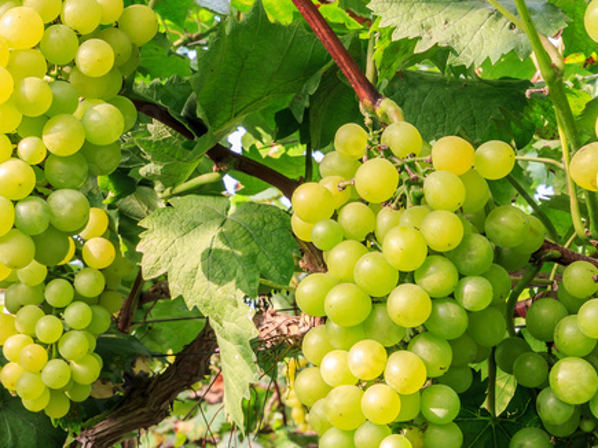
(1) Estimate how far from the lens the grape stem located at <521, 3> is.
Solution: 53.1 cm
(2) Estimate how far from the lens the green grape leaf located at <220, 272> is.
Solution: 57.0 cm
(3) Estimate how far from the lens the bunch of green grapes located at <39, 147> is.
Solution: 56.4 cm
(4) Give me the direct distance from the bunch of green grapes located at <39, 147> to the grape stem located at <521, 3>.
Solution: 23.6 cm
